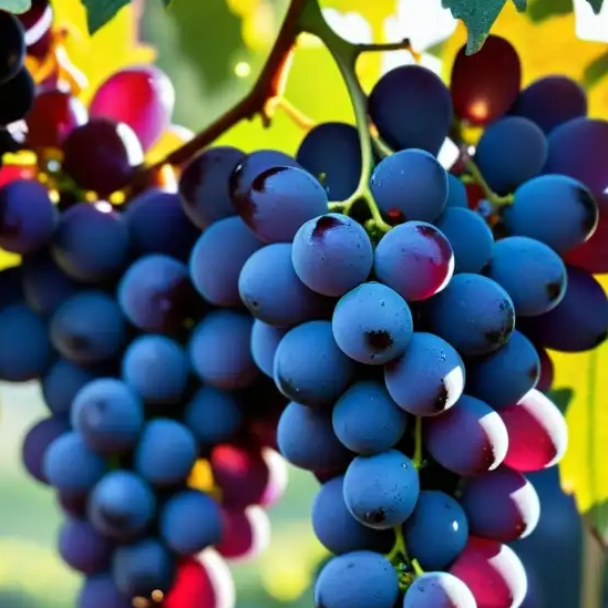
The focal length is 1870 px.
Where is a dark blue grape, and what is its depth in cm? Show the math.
Position in the image: (412, 109)
Edges: (387, 72), (439, 152)
Apparent size = √((439 - 387)² + (152 - 72)²) = 95 px
Actual size ≈ 2.1 cm
Distance from the camera = focal length · actual size / apparent size = 1870 · 2.1 / 95 = 41.3 cm
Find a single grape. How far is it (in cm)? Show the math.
Position in the image: (574, 317)
Edges: (543, 346), (604, 289)
Apparent size = √((604 - 543)² + (346 - 289)²) = 83 px
Actual size ≈ 1.9 cm
Distance from the camera = focal length · actual size / apparent size = 1870 · 1.9 / 83 = 42.8 cm
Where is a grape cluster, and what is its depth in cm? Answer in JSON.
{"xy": [424, 350], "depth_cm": 37.5}
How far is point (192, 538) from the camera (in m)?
0.451
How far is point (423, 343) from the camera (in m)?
0.376
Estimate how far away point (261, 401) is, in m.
0.447
